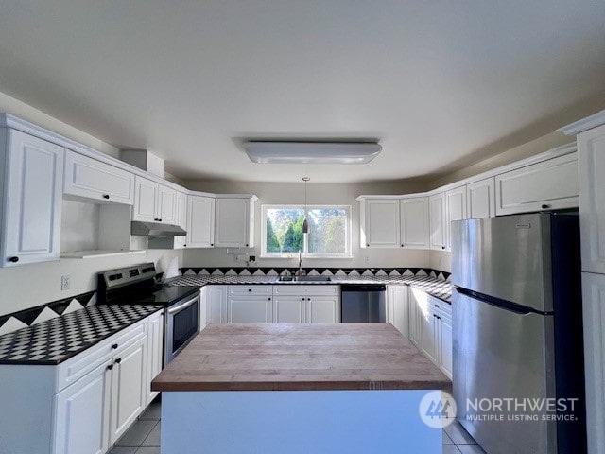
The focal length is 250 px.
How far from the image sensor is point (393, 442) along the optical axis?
1.15 metres

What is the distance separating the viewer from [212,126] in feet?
6.85

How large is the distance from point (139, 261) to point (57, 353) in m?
1.70

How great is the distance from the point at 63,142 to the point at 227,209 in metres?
2.26

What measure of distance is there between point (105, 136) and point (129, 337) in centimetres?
179

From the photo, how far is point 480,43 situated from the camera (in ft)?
3.95

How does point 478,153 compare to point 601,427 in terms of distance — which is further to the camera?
point 478,153

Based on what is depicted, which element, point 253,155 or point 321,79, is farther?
point 253,155

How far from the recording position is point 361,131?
86.3 inches

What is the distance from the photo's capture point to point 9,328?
1.63m

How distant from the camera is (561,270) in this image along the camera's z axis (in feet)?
4.78

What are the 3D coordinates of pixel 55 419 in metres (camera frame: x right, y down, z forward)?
(-1.29, 1.01, 1.33)

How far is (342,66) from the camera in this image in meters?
1.37

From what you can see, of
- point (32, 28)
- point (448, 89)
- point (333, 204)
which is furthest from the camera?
point (333, 204)

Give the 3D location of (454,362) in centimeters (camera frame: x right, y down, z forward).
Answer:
(130, 116, 217)

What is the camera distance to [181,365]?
1.22 m

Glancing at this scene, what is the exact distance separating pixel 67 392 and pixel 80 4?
6.16ft

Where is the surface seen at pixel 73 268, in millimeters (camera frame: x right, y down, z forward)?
(-1889, 339, 2094)

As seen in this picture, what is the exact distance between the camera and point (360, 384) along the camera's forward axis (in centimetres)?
111

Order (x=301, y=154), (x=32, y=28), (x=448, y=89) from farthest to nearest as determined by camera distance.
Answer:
(x=301, y=154) > (x=448, y=89) > (x=32, y=28)

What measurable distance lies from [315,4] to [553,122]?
2145 mm

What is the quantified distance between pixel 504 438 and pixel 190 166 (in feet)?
12.8

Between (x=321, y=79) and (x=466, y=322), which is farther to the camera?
(x=466, y=322)
